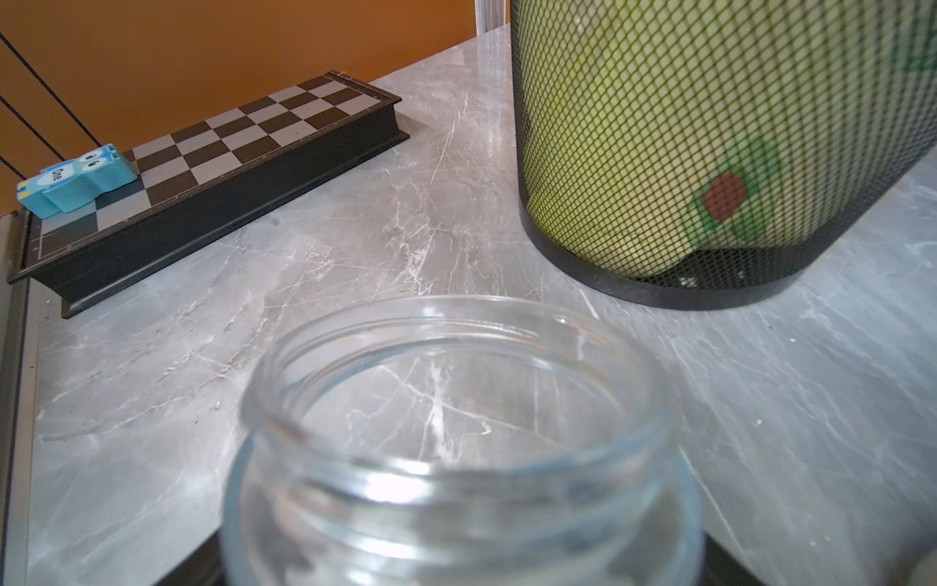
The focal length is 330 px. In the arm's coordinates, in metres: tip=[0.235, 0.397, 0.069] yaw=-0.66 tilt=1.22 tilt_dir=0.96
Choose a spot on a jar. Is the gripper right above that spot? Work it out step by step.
Jar: pixel (460, 448)
Spot straight below the gripper: (476, 516)
Offset right in the picture ≈ -0.007 m
Offset up in the picture ≈ 0.026 m
Picture right, in the arm's axes = (cos(yaw), sin(yaw)) = (cos(-0.66), sin(-0.66)) = (0.790, -0.613)
Picture up, in the arm's axes = (-sin(yaw), cos(yaw)) = (0.613, 0.790)
Move = offset right * picture right + offset up * picture up = -0.007 * (0.790, -0.613) + 0.026 * (0.613, 0.790) = (0.010, 0.025) m
Target = tip + move = (0.235, 0.397) + (0.010, 0.025) = (0.245, 0.422) m
Distance to move = sqrt(0.010^2 + 0.025^2) = 0.027 m
Lined up (within 0.02 m)? 0.027 >= 0.02, so no
